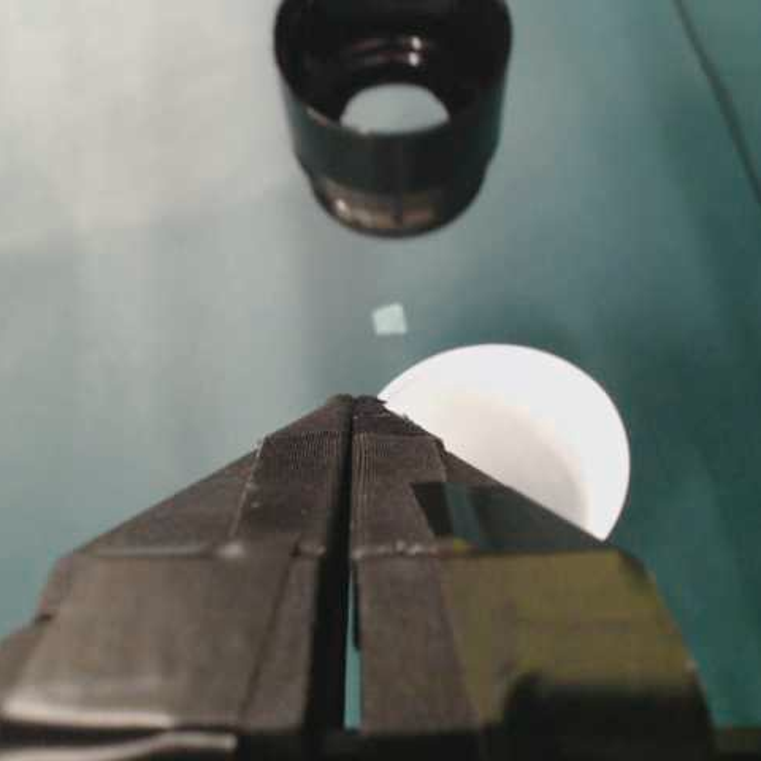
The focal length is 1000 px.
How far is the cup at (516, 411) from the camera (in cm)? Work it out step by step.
Physical size ≈ 7.2 cm
Endpoints: (425, 360), (628, 475)
Size in the image = √((628 - 425)² + (475 - 360)²) = 233 px
Distance = focal length · physical size / size in the image = 1000 · 7.2 / 233 = 30.9 cm
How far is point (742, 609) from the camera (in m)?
0.320
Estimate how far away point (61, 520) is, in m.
0.373
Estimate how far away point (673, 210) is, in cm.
39.8
